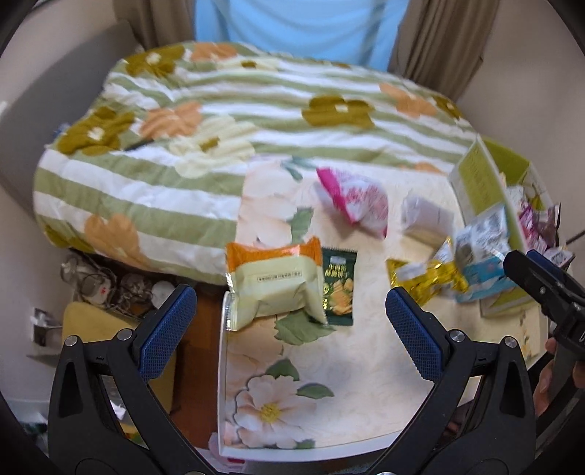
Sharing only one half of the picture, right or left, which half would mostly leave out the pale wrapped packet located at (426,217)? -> Left.
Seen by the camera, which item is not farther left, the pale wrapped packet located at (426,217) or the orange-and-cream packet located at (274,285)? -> The pale wrapped packet.
